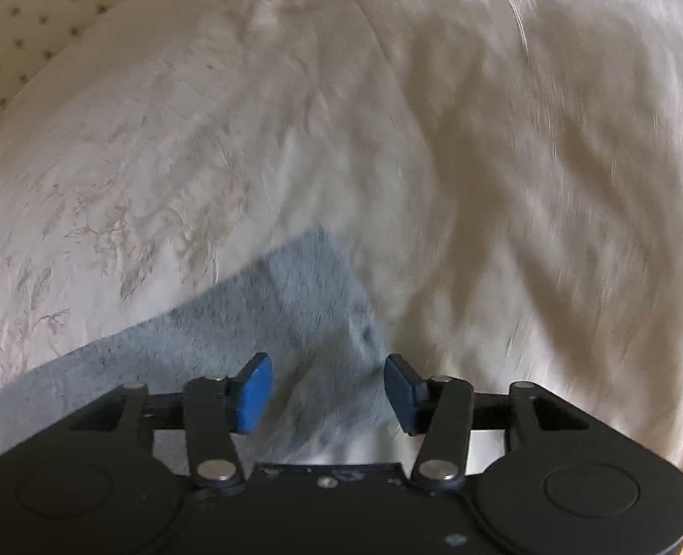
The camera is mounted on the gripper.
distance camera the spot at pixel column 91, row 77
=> 81.0 cm
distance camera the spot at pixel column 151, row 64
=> 66.4 cm
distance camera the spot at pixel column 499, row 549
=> 4.0 cm
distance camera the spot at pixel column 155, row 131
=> 47.2 cm
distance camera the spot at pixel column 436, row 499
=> 5.1 cm
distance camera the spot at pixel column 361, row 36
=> 38.8 cm
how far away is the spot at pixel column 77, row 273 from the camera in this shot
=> 36.9 cm
